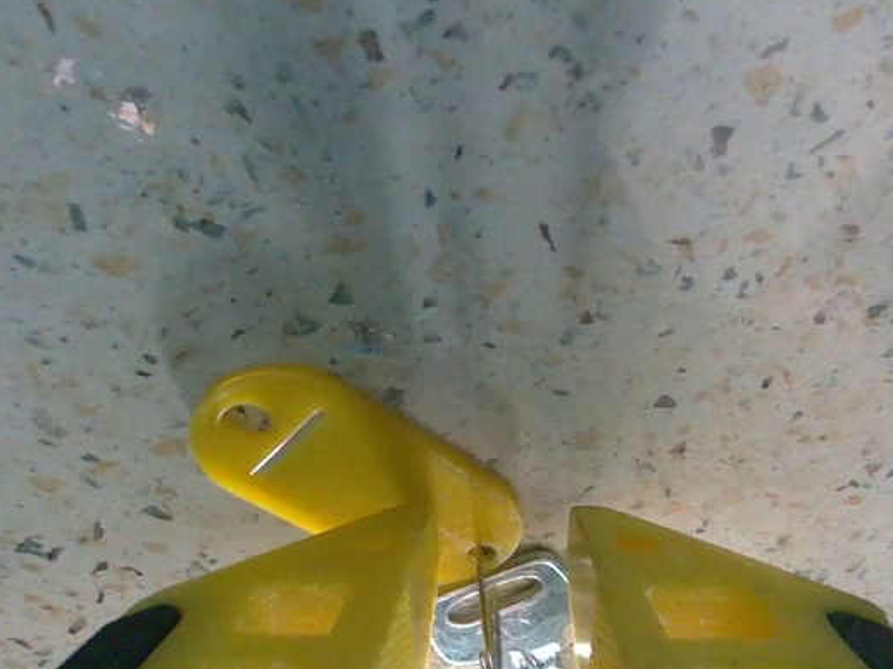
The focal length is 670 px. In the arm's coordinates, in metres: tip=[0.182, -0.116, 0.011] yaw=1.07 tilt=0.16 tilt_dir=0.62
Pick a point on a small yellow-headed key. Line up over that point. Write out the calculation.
Small yellow-headed key: pixel (328, 457)
Going straight down, the gripper lands at: (500, 528)
Gap right in the picture ≈ -0.021 m
Gap up in the picture ≈ 0.016 m
Picture right, in the arm's axes = (cos(yaw), sin(yaw)) = (cos(1.07), sin(1.07)) = (0.480, 0.877)
Picture up, in the arm's axes = (-sin(yaw), cos(yaw)) = (-0.877, 0.480)
Move = gap right × picture right + gap up × picture up = -0.021 × (0.480, 0.877) + 0.016 × (-0.877, 0.480) = (-0.024, -0.011) m
Goal = tip + move = (0.182, -0.116) + (-0.024, -0.011) = (0.158, -0.127) m
Distance to move = √((-0.024)² + (-0.011)²) = 0.026 m
Already lined up (within 0.02 m)? 0.026 ≥ 0.02, so no
